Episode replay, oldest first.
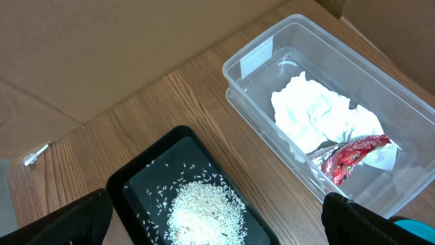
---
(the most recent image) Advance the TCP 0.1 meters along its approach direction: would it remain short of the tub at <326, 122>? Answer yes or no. yes
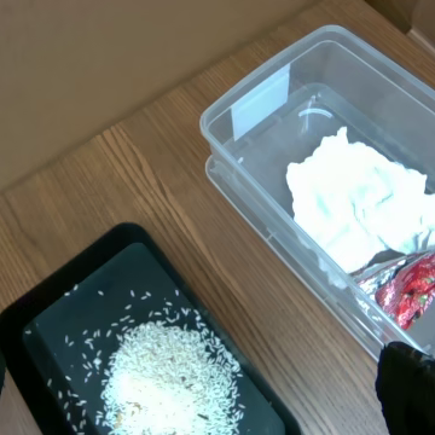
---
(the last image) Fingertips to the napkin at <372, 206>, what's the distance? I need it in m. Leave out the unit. 0.372
